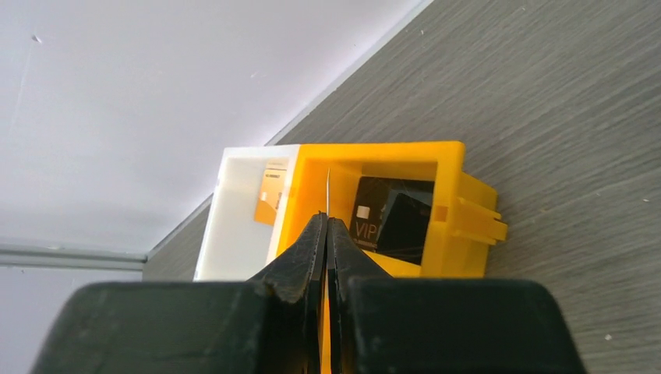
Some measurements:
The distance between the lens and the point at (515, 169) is 208mm.
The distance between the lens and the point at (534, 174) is 201mm.
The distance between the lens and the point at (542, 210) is 194mm.
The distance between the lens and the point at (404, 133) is 276mm.
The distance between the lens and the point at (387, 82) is 302mm.
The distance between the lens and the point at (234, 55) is 324mm.
